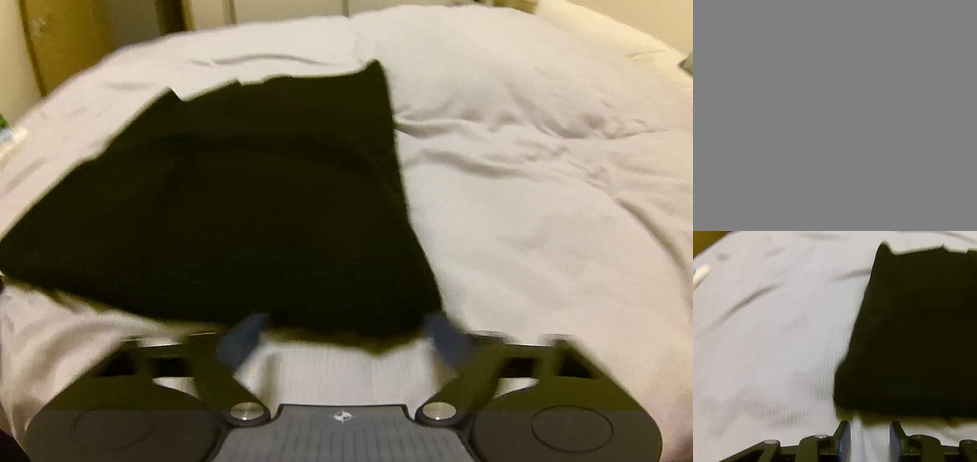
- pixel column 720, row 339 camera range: 31 cm
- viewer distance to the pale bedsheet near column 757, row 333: 30 cm
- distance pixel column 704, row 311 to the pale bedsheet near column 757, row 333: 20 cm
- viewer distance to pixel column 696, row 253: 160 cm
